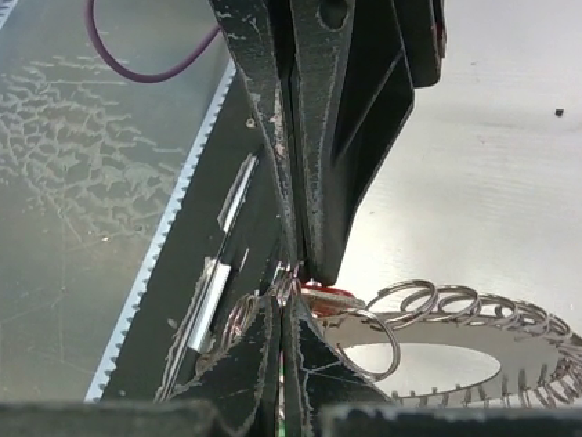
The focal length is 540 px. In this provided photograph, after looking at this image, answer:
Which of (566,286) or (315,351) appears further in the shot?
(566,286)

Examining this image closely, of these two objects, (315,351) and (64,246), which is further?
(64,246)

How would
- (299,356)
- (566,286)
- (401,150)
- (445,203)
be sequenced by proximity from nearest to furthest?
(299,356) → (566,286) → (445,203) → (401,150)

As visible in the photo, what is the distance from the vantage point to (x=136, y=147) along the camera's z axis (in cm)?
50.3

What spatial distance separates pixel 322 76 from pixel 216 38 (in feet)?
1.377

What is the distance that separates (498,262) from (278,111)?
0.257 metres

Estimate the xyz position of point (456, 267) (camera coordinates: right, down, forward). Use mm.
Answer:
(114, 34, 368)

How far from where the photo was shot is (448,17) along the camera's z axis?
46.5 cm

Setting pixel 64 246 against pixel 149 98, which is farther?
pixel 149 98

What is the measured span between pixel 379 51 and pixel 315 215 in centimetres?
5.3

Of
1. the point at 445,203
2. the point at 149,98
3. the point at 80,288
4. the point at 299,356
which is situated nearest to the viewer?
the point at 299,356

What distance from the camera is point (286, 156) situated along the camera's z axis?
0.160 metres

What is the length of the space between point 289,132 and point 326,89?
17mm

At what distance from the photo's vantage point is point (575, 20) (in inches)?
16.80

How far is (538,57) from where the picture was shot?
42.2 centimetres

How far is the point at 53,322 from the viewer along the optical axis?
44.4 centimetres

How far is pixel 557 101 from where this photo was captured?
40.1 cm

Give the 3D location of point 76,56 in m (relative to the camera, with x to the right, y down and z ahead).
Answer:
(-0.231, -0.175, 0.588)

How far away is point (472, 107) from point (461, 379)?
8.19 inches

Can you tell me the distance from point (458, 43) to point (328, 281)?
1.150 feet

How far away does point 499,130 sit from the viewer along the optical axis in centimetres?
40.5

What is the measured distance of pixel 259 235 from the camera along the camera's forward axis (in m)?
0.423

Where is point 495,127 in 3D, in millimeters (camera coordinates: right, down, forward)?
(153, -67, 406)
